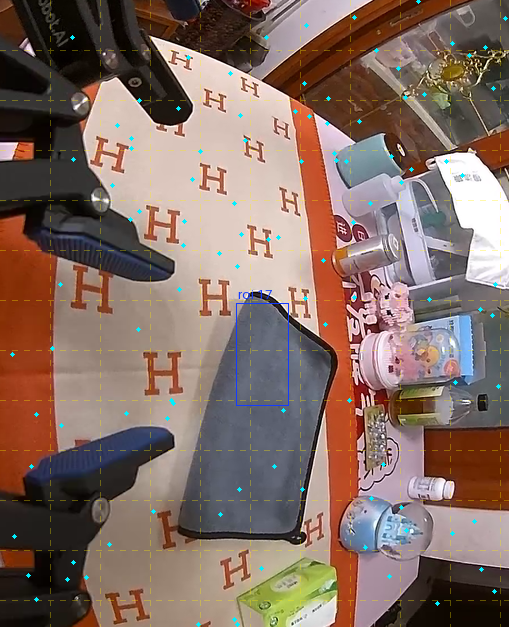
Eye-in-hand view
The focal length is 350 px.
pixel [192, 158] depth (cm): 43.7
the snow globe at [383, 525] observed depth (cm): 43.0
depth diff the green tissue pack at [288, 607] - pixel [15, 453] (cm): 7.0
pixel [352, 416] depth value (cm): 53.8
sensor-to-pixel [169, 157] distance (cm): 41.3
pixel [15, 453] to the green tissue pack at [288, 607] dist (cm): 36.2
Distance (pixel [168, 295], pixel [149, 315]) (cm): 3.4
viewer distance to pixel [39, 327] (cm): 27.9
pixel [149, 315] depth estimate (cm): 35.6
